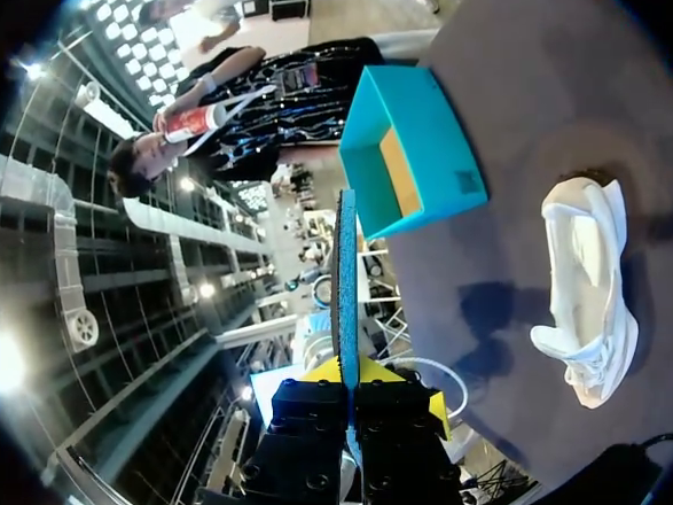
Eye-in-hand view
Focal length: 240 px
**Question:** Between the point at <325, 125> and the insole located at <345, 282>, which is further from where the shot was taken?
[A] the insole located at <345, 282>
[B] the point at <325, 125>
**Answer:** [B] the point at <325, 125>

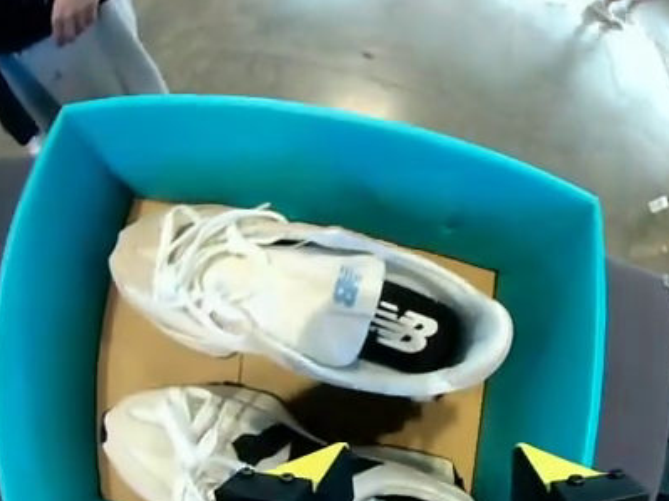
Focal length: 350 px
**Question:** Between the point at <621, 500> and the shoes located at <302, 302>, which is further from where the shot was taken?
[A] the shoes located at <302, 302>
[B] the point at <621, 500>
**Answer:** [A] the shoes located at <302, 302>

